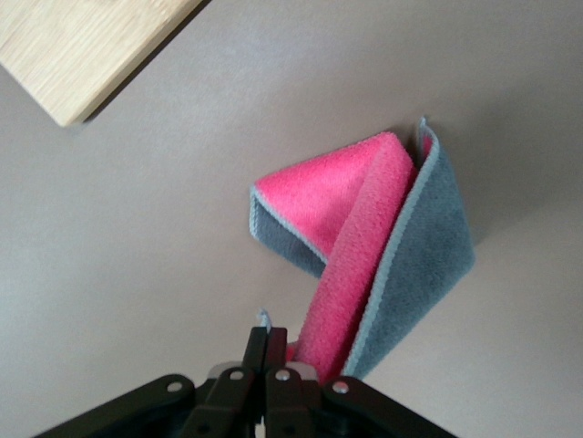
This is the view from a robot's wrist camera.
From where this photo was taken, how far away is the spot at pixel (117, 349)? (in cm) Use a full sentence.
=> Relative to the camera, the spot at pixel (117, 349) sits at a depth of 31.1 centimetres.
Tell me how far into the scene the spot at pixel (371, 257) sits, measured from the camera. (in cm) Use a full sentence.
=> The spot at pixel (371, 257) appears at a camera distance of 16.3 centimetres.
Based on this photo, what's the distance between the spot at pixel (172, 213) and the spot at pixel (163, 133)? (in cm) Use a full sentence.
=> From the spot at pixel (172, 213) to the spot at pixel (163, 133) it is 5.7 centimetres.
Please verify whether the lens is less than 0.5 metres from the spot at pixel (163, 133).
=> Yep.
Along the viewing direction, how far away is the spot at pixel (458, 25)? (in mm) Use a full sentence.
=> The distance from the camera to the spot at pixel (458, 25) is 196 millimetres.
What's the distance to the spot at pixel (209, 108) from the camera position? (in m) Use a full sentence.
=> The distance between the lens and the spot at pixel (209, 108) is 0.226 metres.
